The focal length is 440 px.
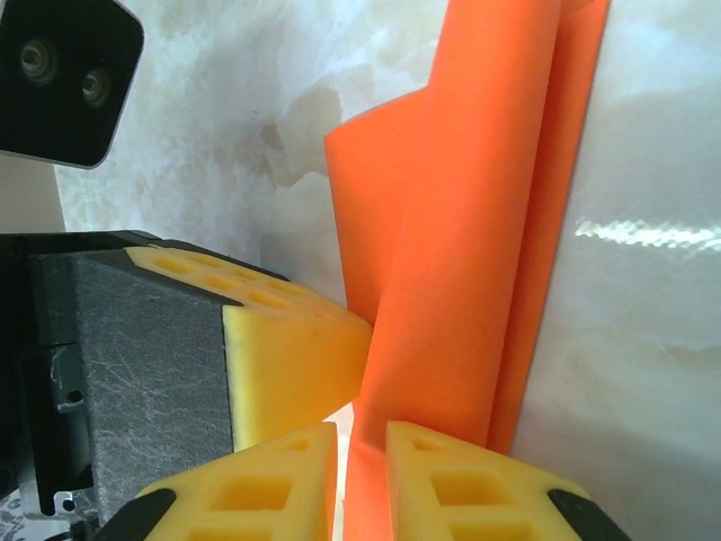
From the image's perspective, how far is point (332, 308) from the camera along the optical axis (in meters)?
0.114

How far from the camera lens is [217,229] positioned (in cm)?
17.3

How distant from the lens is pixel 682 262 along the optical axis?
2.56 inches

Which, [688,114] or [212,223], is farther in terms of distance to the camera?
[212,223]

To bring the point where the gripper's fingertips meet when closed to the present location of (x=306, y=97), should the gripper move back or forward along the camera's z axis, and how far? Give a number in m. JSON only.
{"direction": "forward", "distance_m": 0.033}

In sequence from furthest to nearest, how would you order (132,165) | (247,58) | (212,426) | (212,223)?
(132,165), (212,223), (247,58), (212,426)

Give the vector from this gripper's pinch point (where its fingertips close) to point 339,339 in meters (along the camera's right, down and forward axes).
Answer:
(-0.005, -0.021, 0.006)

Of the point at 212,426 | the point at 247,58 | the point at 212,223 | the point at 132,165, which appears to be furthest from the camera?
the point at 132,165

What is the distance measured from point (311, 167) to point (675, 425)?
0.102 meters

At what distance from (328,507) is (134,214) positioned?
0.220m

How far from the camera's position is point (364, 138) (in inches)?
4.14

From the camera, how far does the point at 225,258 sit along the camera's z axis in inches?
4.99

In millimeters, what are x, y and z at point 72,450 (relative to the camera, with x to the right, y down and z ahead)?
(-67, 41, 102)

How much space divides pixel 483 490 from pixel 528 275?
1.48 inches

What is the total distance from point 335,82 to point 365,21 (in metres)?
0.017

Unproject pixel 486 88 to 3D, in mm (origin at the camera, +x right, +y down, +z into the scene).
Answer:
(20, -31, 72)

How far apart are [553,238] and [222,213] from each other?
127 millimetres

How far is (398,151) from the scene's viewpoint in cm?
9.7

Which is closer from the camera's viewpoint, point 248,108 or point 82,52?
point 82,52

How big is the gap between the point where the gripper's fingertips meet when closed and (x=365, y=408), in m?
0.007

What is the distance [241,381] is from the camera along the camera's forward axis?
0.086 m

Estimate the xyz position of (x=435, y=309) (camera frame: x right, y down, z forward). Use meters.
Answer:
(0.014, 0.006, 0.081)

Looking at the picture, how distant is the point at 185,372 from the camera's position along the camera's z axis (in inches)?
3.52

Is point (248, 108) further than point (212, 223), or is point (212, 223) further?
point (212, 223)

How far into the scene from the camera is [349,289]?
11.6cm

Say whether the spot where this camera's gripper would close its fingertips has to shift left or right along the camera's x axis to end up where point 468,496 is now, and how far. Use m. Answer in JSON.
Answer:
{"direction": "right", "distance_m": 0.017}

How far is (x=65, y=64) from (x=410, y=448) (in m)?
0.103
